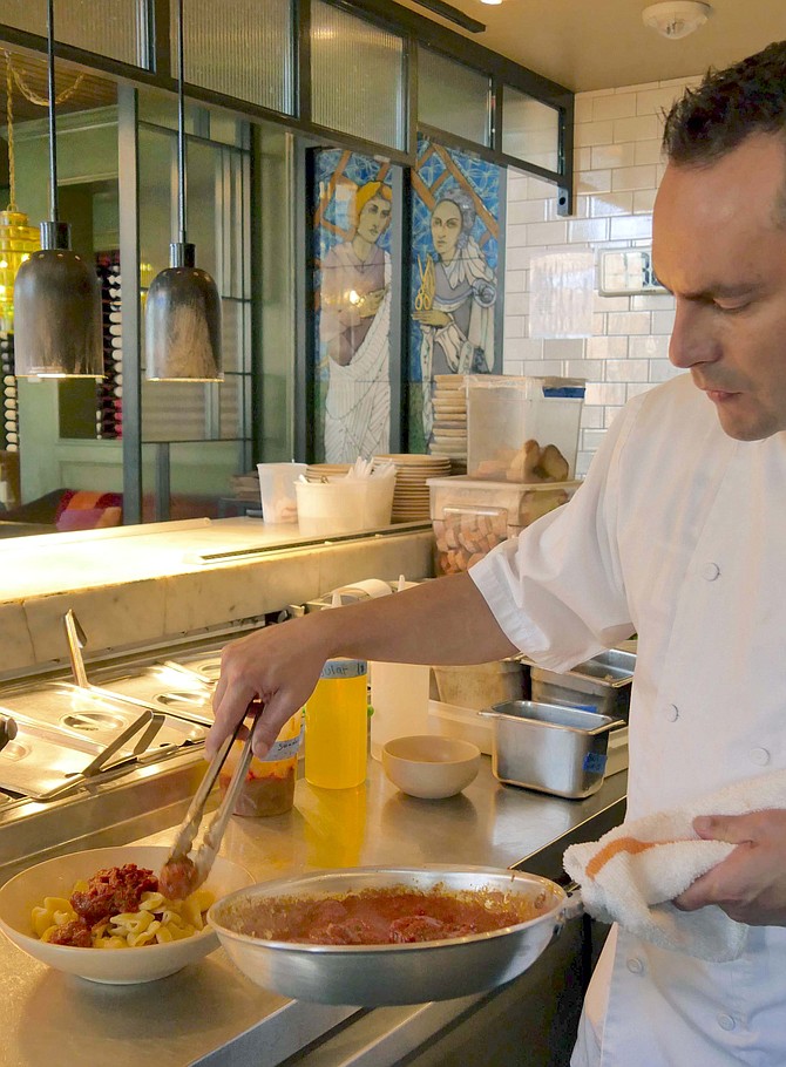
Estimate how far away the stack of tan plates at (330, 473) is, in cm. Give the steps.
Edge pixels: (305, 472), (349, 472)
Actual size ≈ 14.2 cm
Apparent size = 349 − 305 = 44 px
Focal length ≈ 1130 px
Distance from the camera = focal length × actual size ÷ apparent size = 1130 × 14.2 ÷ 44 = 364.7 cm
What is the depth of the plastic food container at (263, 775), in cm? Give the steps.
Edge pixels: (289, 719), (289, 812)
Actual size ≈ 15.4 cm
Apparent size = 812 − 719 = 93 px
Distance from the camera = focal length × actual size ÷ apparent size = 1130 × 15.4 ÷ 93 = 187.1 cm
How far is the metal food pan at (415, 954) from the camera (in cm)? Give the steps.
Edge pixels: (211, 928), (577, 907)
Actual size ≈ 34.4 cm
Apparent size = √((577 − 211)² + (928 − 907)²) = 367 px
Distance from the camera = focal length × actual size ÷ apparent size = 1130 × 34.4 ÷ 367 = 105.9 cm
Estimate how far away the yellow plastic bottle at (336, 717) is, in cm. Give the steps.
Edge pixels: (337, 659), (335, 790)
Actual size ≈ 23.0 cm
Apparent size = √((337 − 335)² + (790 − 659)²) = 131 px
Distance from the camera = focal length × actual size ÷ apparent size = 1130 × 23.0 ÷ 131 = 198.4 cm
